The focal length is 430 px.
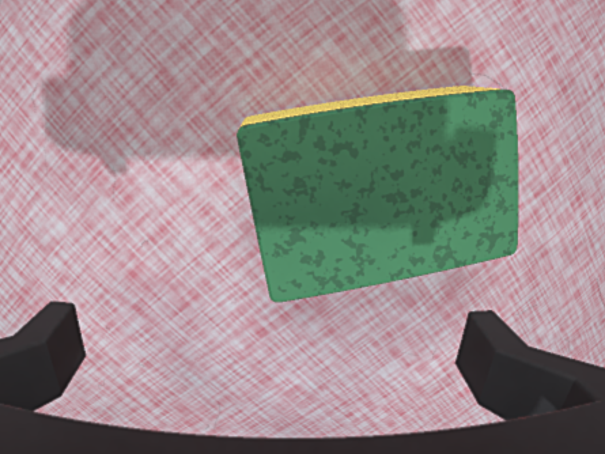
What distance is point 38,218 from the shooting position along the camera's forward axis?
16.8 centimetres

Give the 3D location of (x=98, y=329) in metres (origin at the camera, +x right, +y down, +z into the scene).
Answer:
(-0.100, 0.051, 0.189)

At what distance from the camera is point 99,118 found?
157mm

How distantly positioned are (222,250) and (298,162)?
67 mm

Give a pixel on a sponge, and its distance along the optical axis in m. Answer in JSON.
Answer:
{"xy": [382, 188], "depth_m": 0.136}

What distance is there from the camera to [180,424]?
213mm

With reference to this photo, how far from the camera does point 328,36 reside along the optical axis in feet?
0.507

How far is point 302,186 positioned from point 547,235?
0.139 m

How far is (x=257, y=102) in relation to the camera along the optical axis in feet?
0.528

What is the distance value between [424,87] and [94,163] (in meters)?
0.141

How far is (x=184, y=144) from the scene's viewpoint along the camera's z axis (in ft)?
0.538

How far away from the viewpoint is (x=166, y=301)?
0.612 feet

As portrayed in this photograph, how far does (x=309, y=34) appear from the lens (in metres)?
0.154

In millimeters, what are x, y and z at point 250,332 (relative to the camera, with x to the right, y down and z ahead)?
(-24, 50, 195)

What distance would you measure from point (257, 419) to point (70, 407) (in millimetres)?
110
